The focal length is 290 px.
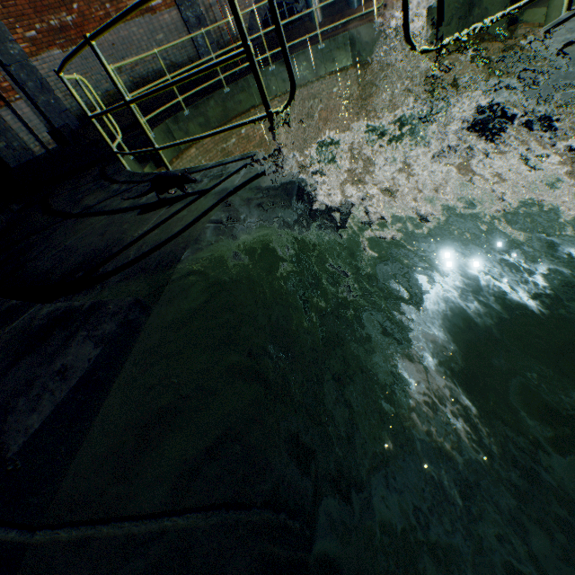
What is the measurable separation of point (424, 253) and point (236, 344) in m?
0.96

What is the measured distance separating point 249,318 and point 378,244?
30.9 inches

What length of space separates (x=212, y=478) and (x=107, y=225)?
8.27ft

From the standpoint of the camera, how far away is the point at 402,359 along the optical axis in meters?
1.03

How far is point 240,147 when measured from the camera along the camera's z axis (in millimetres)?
8969

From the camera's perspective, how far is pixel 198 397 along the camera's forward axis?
1031 millimetres

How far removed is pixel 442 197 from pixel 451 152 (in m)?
0.89

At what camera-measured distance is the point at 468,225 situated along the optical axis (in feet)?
4.57

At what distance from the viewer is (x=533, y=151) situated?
1.62 meters

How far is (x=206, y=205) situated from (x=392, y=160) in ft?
30.2

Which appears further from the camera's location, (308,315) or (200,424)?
(308,315)

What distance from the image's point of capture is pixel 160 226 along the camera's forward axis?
215 cm

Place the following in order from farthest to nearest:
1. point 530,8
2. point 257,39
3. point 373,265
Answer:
point 257,39 → point 530,8 → point 373,265

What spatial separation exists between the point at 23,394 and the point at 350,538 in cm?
117

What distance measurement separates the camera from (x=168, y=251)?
5.96 feet

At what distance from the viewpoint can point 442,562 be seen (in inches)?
26.1

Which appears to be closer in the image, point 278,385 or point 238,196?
point 278,385

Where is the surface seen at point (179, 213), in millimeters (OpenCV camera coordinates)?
(-836, -573, 2221)

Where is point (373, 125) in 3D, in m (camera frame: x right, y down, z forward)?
(2.71, -5.12, 9.08)

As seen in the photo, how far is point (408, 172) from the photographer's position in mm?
2385

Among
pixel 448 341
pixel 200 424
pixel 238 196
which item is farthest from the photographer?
pixel 238 196

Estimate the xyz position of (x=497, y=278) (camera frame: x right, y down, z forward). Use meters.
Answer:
(0.83, -0.03, 1.13)

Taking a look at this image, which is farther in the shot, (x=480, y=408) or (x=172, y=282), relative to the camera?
(x=172, y=282)
